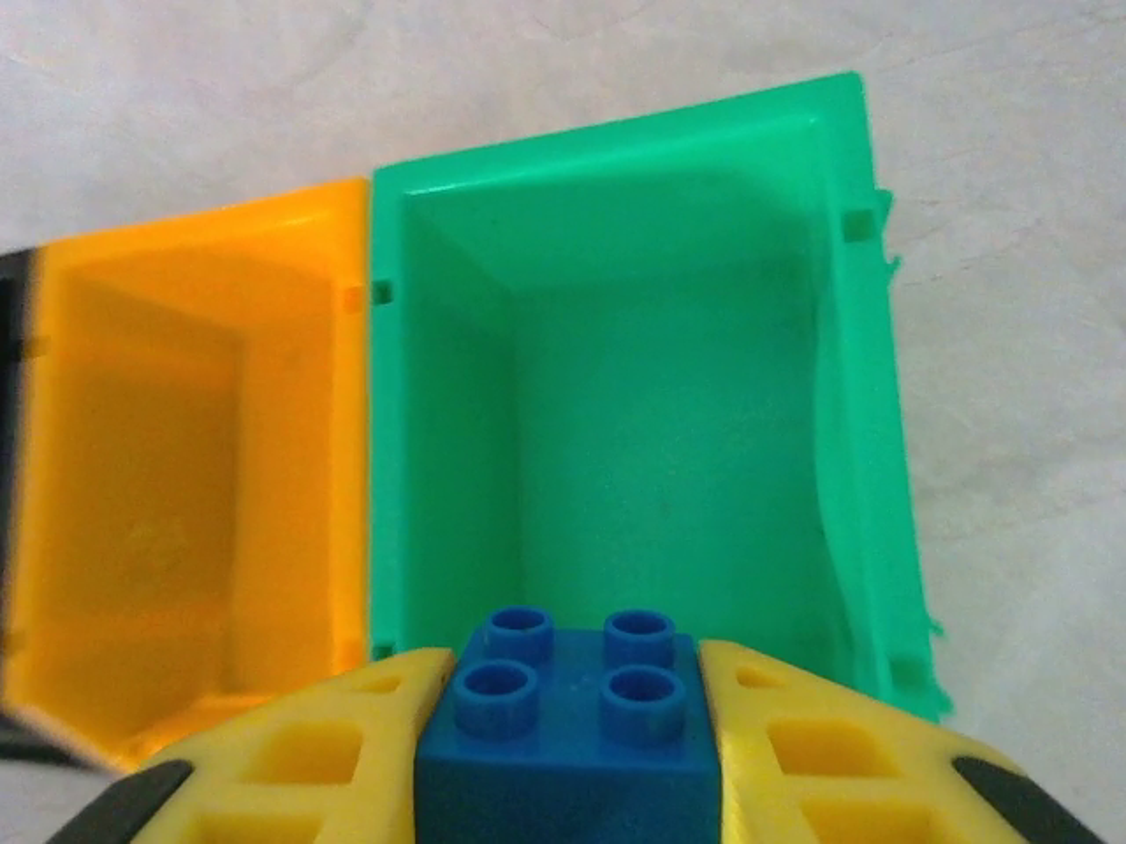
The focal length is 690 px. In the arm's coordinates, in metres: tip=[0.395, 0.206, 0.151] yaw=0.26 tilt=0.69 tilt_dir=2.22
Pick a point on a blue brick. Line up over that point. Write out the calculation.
Blue brick: at (572, 763)
Where the gripper would land: (565, 684)
Error right in the image ≈ 0.009 m
Error up in the image ≈ -0.002 m
Image right, in the arm's axes = (cos(yaw), sin(yaw)) = (cos(0.26), sin(0.26)) = (0.966, 0.257)
Image up, in the arm's axes = (-sin(yaw), cos(yaw)) = (-0.257, 0.966)
Move = error right × image right + error up × image up = 0.009 × (0.966, 0.257) + (-0.002) × (-0.257, 0.966) = (0.009, 0.000) m
Goal = tip + move = (0.395, 0.206) + (0.009, 0.000) = (0.404, 0.206) m
Length of the move = √(0.009² + 0.000²) = 0.009 m
Lined up before the move (within 0.02 m)? 0.009 < 0.02, so yes
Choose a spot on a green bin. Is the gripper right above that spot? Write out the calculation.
Green bin: at (636, 400)
Where the gripper would land: (565, 684)
Error right in the image ≈ -0.016 m (measured in the arm's xy plane; from this camera angle, the point appears right of the landing spot)
Error up in the image ≈ 0.065 m
Image right, in the arm's axes = (cos(yaw), sin(yaw)) = (cos(0.26), sin(0.26)) = (0.966, 0.257)
Image up, in the arm's axes = (-sin(yaw), cos(yaw)) = (-0.257, 0.966)
Move = error right × image right + error up × image up = -0.016 × (0.966, 0.257) + 0.065 × (-0.257, 0.966) = (-0.032, 0.059) m
Goal = tip + move = (0.395, 0.206) + (-0.032, 0.059) = (0.363, 0.265) m
Length of the move = √((-0.032)² + 0.059²) = 0.067 m
Lined up (within 0.02 m)? 0.067 ≥ 0.02, so no
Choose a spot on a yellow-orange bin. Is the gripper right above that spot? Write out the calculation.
Yellow-orange bin: at (189, 561)
Where the gripper would land: (565, 684)
Error right in the image ≈ -0.178 m
Error up in the image ≈ 0.013 m
Image right, in the arm's axes = (cos(yaw), sin(yaw)) = (cos(0.26), sin(0.26)) = (0.966, 0.257)
Image up, in the arm's axes = (-sin(yaw), cos(yaw)) = (-0.257, 0.966)
Move = error right × image right + error up × image up = -0.178 × (0.966, 0.257) + 0.013 × (-0.257, 0.966) = (-0.175, -0.033) m
Goal = tip + move = (0.395, 0.206) + (-0.175, -0.033) = (0.220, 0.173) m
Length of the move = √((-0.175)² + (-0.033)²) = 0.178 m
Lined up (within 0.02 m)? 0.178 ≥ 0.02, so no
